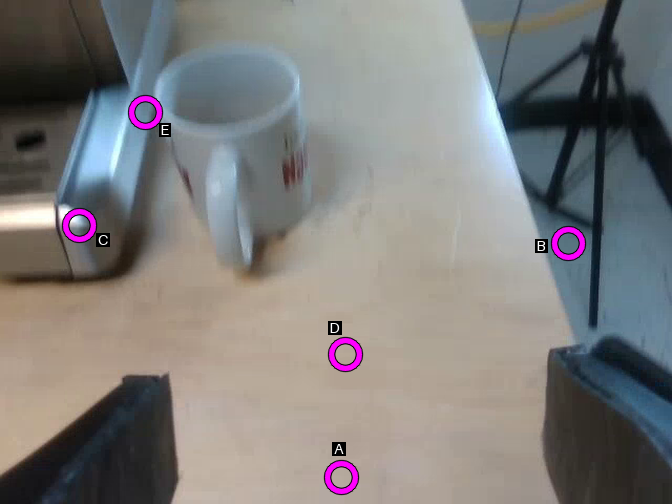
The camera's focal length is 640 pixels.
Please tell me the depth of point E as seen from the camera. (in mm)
457 mm.
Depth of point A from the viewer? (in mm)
319 mm.
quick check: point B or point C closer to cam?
Point C.
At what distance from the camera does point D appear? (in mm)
365 mm.
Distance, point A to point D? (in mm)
71 mm.
